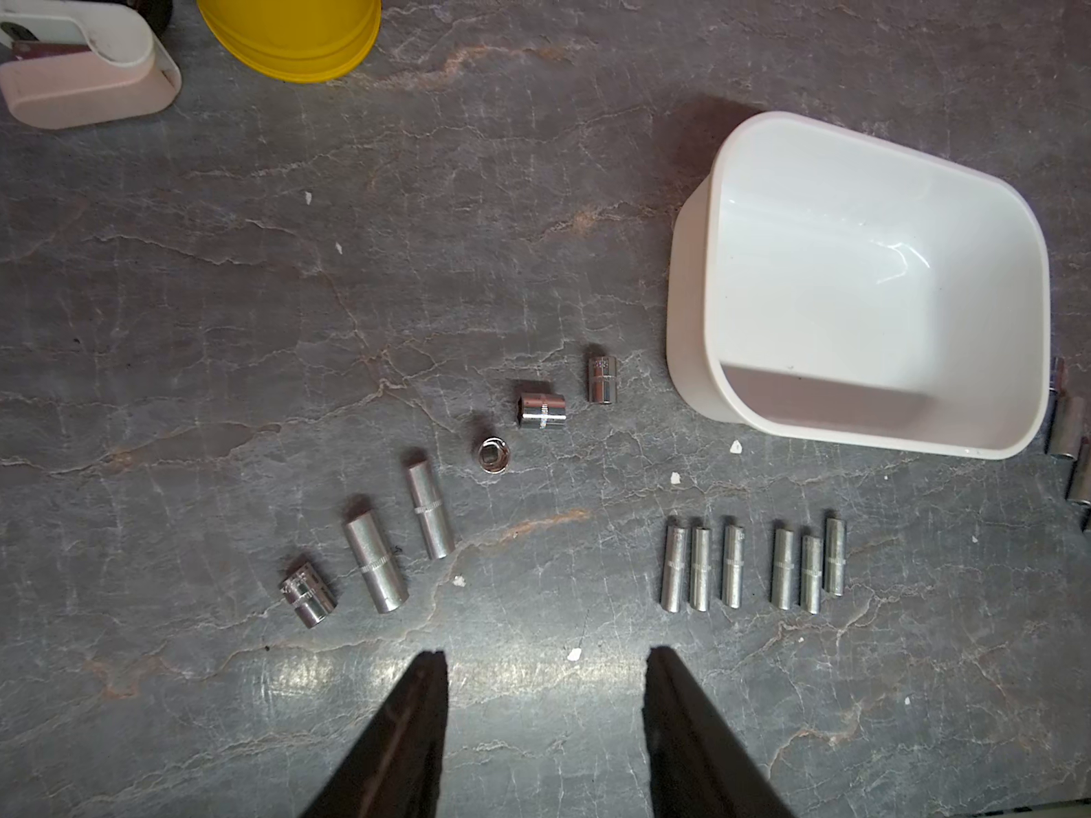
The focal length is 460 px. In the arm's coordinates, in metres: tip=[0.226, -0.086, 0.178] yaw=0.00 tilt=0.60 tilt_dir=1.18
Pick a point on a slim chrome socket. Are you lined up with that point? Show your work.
Slim chrome socket: pixel (735, 537)
Going straight down, the gripper lands at: (468, 531)
Gap right in the picture: about 0.170 m
Gap up in the picture: about -0.011 m
Picture right, in the arm's axes = (cos(yaw), sin(yaw)) = (cos(0.00), sin(0.00)) = (1.000, 0.000)
Picture up, in the arm's axes = (-sin(yaw), cos(yaw)) = (0.000, 1.000)
Move = gap right * picture right + gap up * picture up = 0.170 * (1.000, 0.000) + (-0.011) * (0.000, 1.000) = (0.170, -0.011) m
Target = tip + move = (0.226, -0.086) + (0.170, -0.011) = (0.396, -0.097) m
Distance to move = sqrt(0.170^2 + (-0.011)^2) = 0.170 m
Lined up (within 0.02 m)? 0.170 >= 0.02, so no
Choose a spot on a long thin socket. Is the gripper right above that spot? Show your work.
Long thin socket: pixel (381, 574)
Going straight down, the gripper lands at: (468, 531)
Gap right in the picture: about -0.045 m
Gap up in the picture: about -0.016 m
Picture right, in the arm's axes = (cos(yaw), sin(yaw)) = (cos(0.00), sin(0.00)) = (1.000, 0.000)
Picture up, in the arm's axes = (-sin(yaw), cos(yaw)) = (0.000, 1.000)
Move = gap right * picture right + gap up * picture up = -0.045 * (1.000, 0.000) + (-0.016) * (0.000, 1.000) = (-0.045, -0.016) m
Target = tip + move = (0.226, -0.086) + (-0.045, -0.016) = (0.181, -0.102) m
Distance to move = sqrt((-0.045)^2 + (-0.016)^2) = 0.048 m
Lined up (within 0.02 m)? 0.048 >= 0.02, so no
